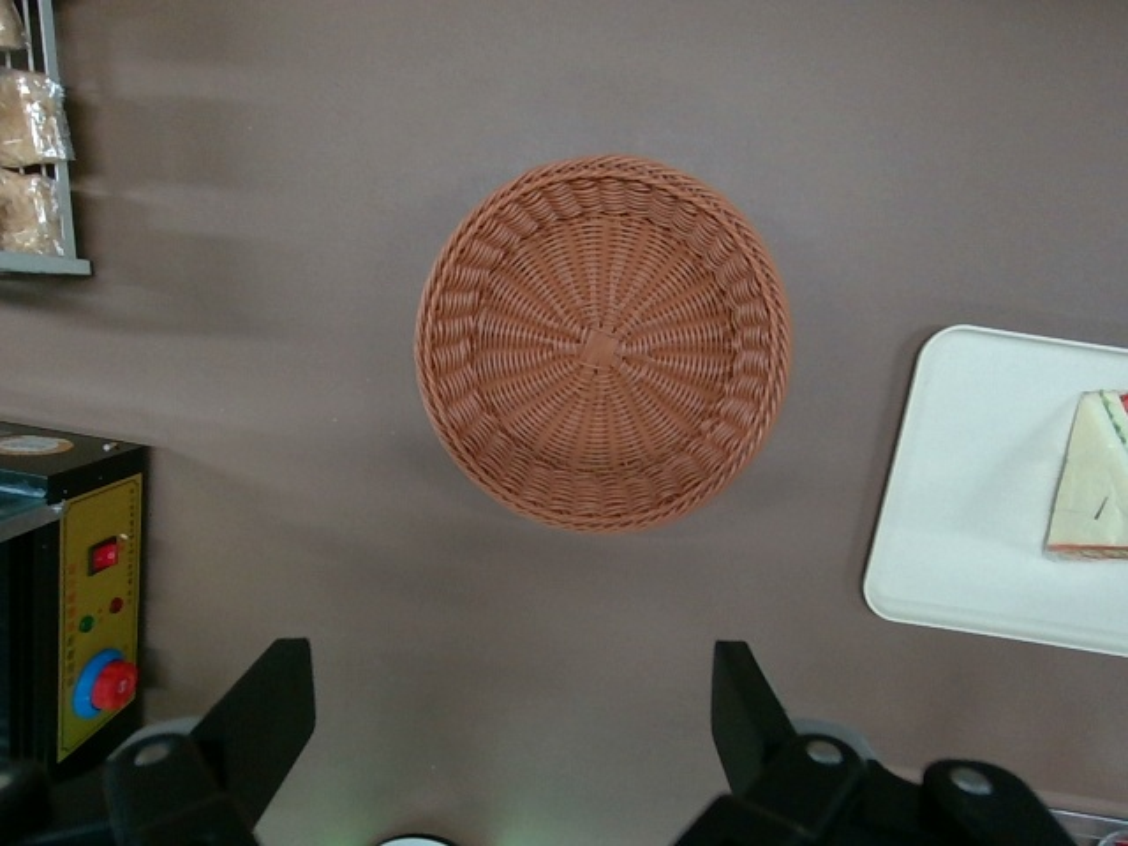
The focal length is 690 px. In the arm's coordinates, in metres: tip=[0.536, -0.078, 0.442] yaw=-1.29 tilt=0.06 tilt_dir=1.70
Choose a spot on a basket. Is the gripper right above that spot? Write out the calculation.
Basket: at (605, 326)
Going straight down, the gripper lands at: (583, 415)
Gap right in the picture ≈ 0.018 m
Gap up in the picture ≈ 0.075 m
Picture right, in the arm's axes = (cos(yaw), sin(yaw)) = (cos(-1.29), sin(-1.29)) = (0.277, -0.961)
Picture up, in the arm's axes = (-sin(yaw), cos(yaw)) = (0.961, 0.277)
Move = gap right × picture right + gap up × picture up = 0.018 × (0.277, -0.961) + 0.075 × (0.961, 0.277) = (0.077, 0.003) m
Target = tip + move = (0.536, -0.078) + (0.077, 0.003) = (0.613, -0.075) m
Length of the move = √(0.077² + 0.003²) = 0.077 m
Lined up (within 0.02 m)? 0.077 ≥ 0.02, so no
